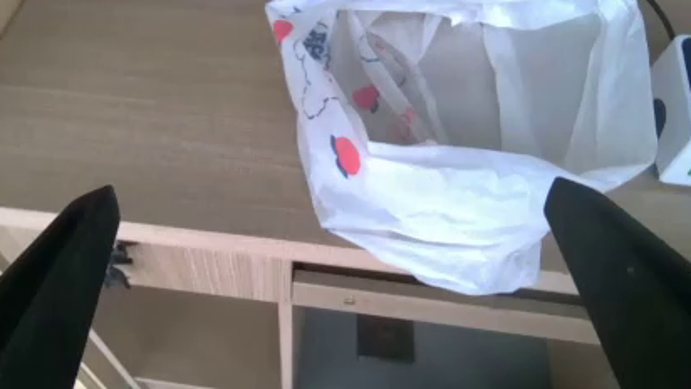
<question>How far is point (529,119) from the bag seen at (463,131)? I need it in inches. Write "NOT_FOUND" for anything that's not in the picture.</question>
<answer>distance from point (529,119) to the bag seen at (463,131) is roughly 2.2 inches</answer>
